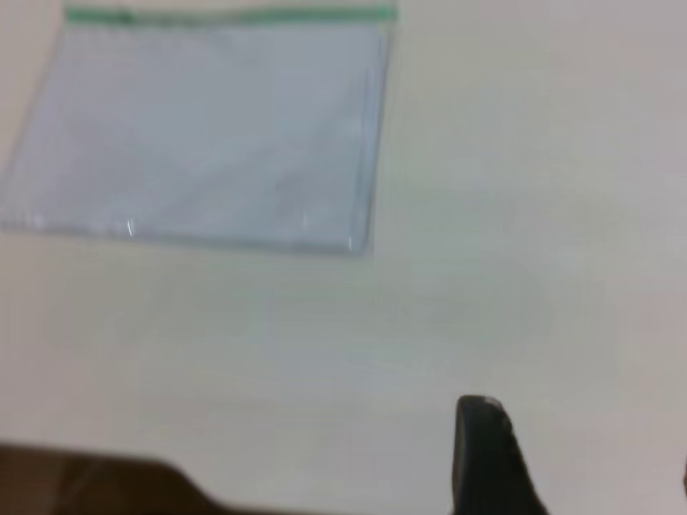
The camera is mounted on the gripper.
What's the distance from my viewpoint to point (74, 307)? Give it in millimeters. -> around 519 mm
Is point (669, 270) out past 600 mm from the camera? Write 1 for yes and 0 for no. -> 0
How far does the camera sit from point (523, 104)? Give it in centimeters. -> around 56.9 cm
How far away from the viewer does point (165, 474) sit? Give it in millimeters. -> around 459 mm
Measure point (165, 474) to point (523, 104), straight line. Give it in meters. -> around 0.415 m
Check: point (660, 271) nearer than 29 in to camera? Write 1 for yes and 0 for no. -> 1
